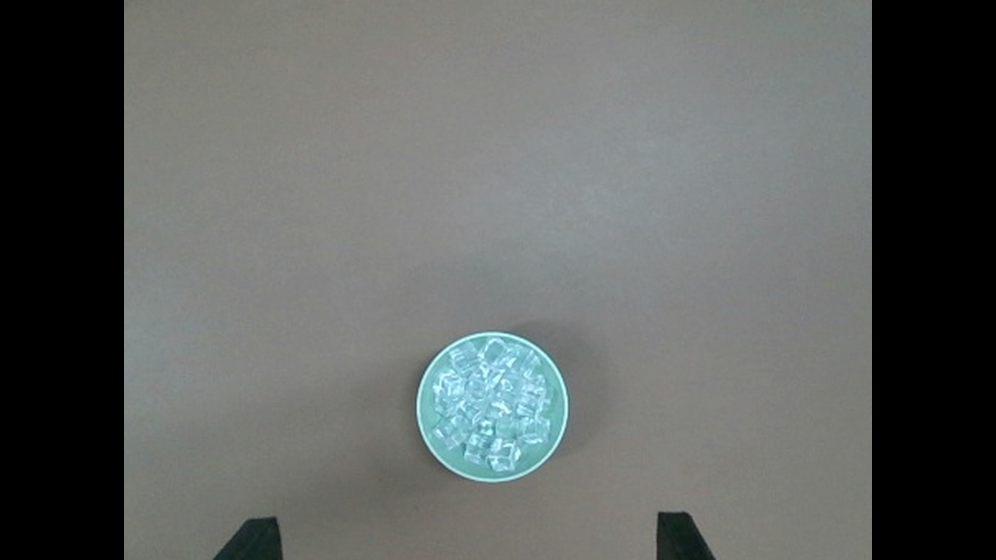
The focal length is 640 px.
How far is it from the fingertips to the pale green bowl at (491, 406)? I'd put it at 42.0 cm.
